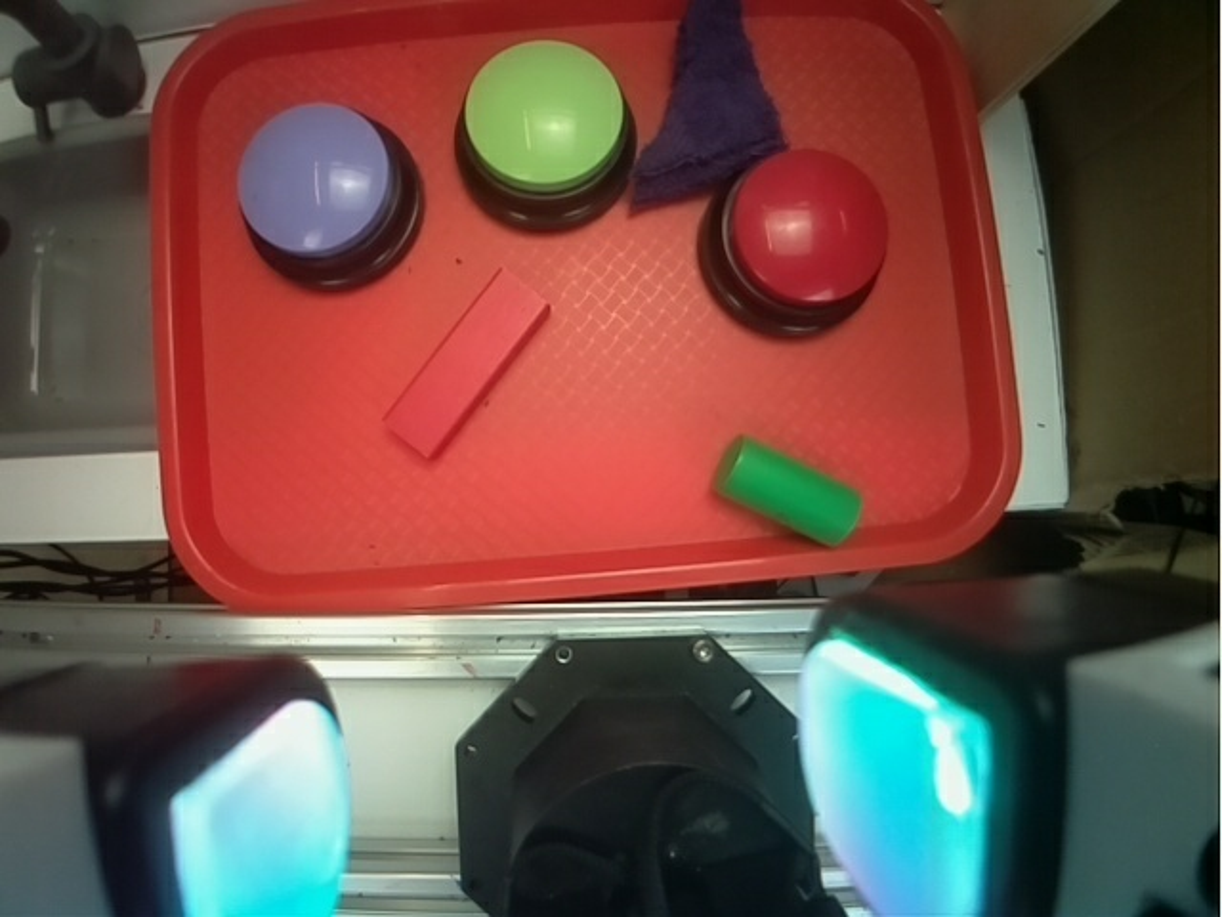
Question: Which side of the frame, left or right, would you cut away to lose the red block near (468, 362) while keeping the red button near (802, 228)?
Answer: Left

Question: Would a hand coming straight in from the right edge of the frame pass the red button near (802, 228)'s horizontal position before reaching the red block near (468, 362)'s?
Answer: Yes

